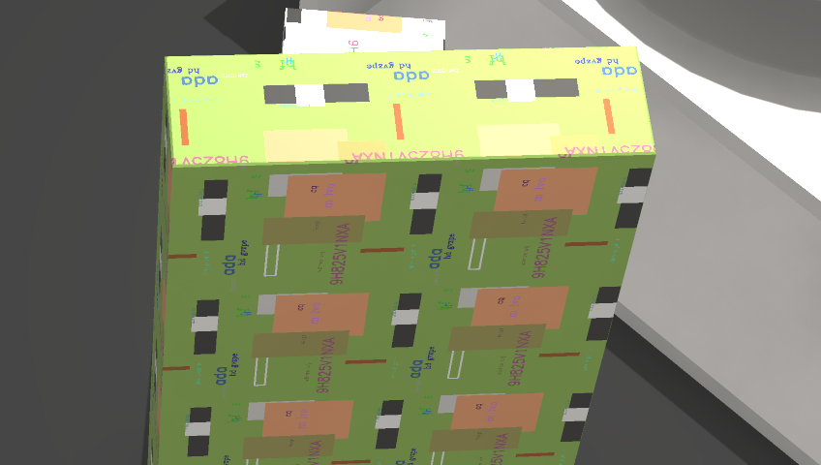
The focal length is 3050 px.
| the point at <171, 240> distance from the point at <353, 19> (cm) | 21 |
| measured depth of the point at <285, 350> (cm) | 123 |
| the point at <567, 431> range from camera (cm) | 131 |
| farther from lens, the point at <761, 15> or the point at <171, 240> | point at <761, 15> |
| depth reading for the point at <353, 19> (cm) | 134 |
